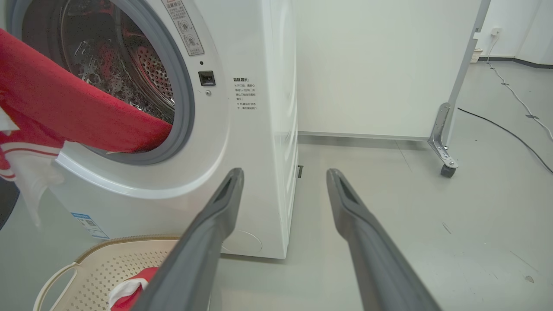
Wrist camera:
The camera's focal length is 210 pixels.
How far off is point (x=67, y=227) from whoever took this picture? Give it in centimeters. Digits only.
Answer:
67.4
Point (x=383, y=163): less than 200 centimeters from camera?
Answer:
yes
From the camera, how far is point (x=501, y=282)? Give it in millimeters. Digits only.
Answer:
455
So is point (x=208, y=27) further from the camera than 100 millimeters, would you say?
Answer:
yes
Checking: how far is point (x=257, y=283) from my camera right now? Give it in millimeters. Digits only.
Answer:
495
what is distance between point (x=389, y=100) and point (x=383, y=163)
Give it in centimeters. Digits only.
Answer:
24.4
